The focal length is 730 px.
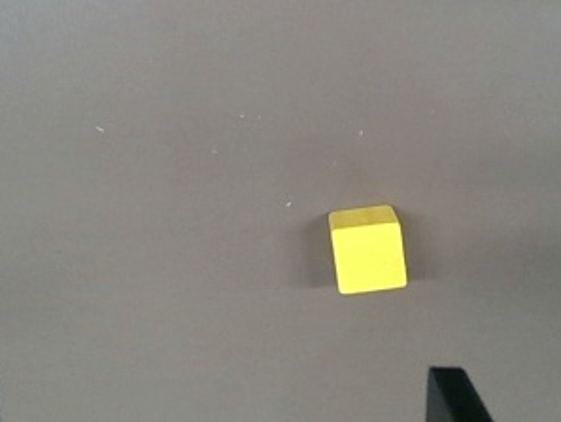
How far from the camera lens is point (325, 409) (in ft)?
2.04

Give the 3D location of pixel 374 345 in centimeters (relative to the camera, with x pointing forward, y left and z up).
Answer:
(60.5, -7.5, -10.6)

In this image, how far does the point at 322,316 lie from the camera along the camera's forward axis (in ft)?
1.97

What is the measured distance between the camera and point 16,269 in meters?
0.59

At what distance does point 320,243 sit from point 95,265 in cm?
18.0

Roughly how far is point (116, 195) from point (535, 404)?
37.6cm

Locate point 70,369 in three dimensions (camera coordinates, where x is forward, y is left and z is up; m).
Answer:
(0.618, 0.173, -0.129)

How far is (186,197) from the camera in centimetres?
57.5

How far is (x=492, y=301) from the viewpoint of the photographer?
23.33 inches

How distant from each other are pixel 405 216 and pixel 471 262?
64 mm

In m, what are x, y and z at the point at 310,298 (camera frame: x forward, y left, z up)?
(0.596, -0.024, -0.068)

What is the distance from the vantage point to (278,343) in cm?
60.7

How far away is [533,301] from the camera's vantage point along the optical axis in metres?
0.59

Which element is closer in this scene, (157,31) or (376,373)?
(157,31)

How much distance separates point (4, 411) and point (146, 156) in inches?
9.98

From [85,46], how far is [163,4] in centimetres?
6.8

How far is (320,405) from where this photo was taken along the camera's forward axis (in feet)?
2.04

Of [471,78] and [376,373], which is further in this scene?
[376,373]

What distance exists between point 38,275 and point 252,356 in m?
0.18

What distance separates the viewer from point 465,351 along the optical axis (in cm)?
60.5

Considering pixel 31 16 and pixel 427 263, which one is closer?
pixel 31 16
